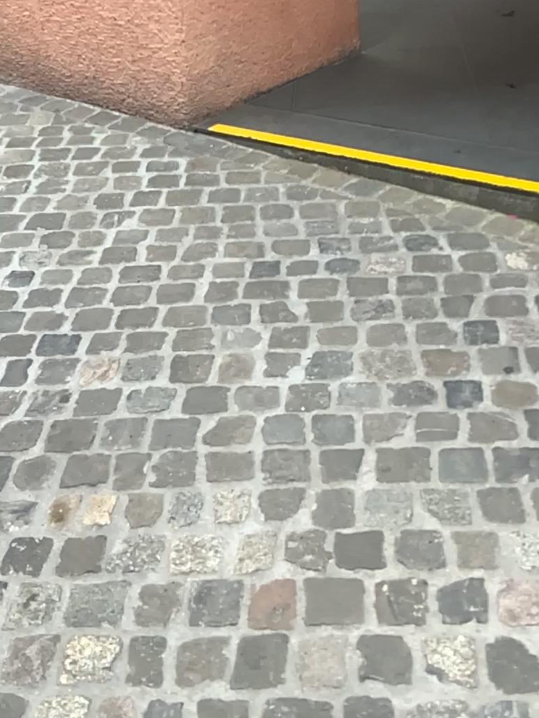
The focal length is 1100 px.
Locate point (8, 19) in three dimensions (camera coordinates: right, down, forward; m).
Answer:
(-0.92, -1.19, 3.80)

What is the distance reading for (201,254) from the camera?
285 cm

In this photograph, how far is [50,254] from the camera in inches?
115

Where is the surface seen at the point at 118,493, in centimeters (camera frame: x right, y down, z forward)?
(-29, 26, 217)

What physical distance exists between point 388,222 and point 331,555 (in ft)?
3.77

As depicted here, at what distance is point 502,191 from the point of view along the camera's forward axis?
2873 millimetres

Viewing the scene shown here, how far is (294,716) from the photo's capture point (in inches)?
68.5

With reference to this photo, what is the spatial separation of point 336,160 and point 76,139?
90 cm

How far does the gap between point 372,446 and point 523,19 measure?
8.72 feet

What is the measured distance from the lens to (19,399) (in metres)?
2.42

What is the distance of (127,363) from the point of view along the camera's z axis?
2.49 meters

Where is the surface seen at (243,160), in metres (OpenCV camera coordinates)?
(-0.08, -0.60, 3.28)

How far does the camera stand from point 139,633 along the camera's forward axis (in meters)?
1.90

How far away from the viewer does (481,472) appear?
6.93 ft

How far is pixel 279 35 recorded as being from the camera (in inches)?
145
